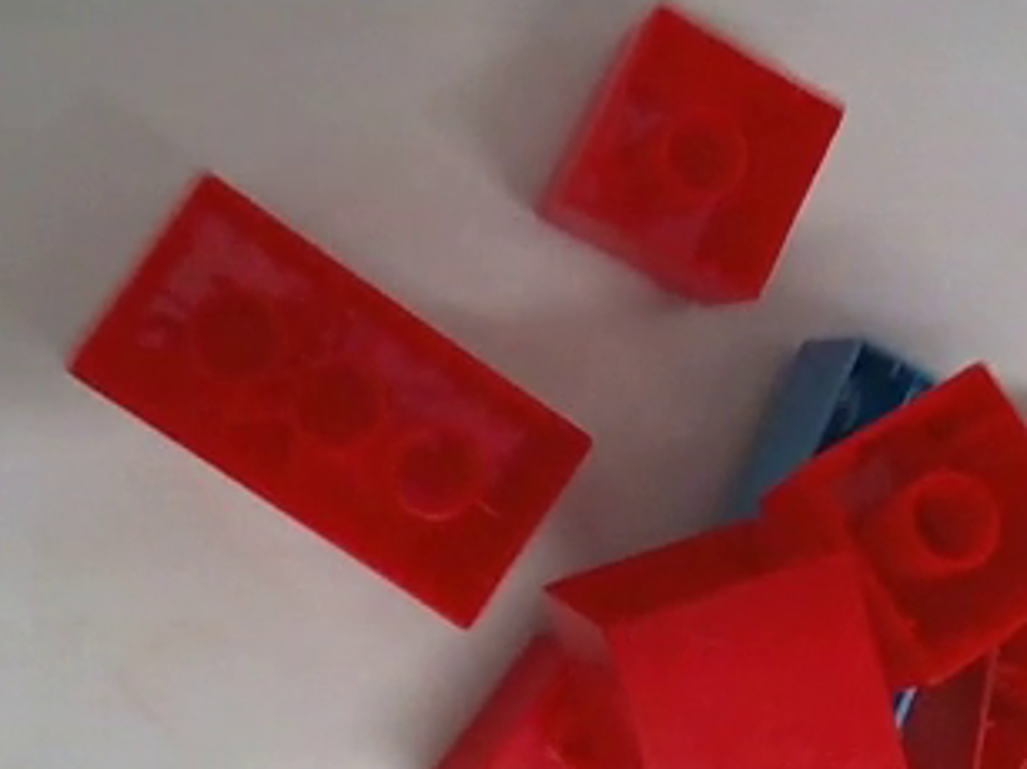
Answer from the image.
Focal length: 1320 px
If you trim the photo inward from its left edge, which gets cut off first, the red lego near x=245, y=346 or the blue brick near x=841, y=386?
the red lego
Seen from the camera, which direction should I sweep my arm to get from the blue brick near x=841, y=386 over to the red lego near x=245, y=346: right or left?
left
